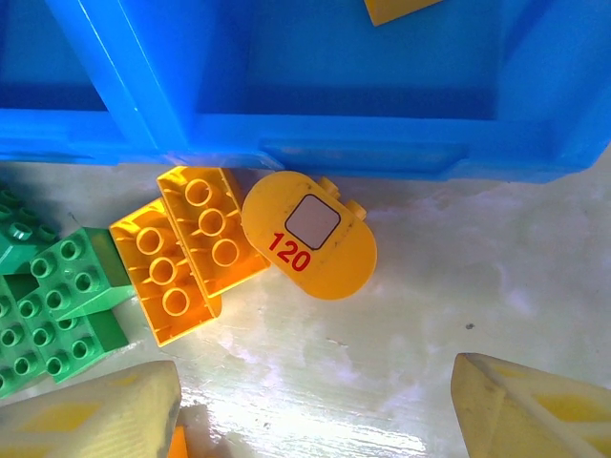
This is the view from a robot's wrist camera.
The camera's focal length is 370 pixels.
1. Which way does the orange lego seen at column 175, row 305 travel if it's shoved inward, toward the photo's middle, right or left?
right
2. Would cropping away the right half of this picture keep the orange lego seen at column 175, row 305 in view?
yes
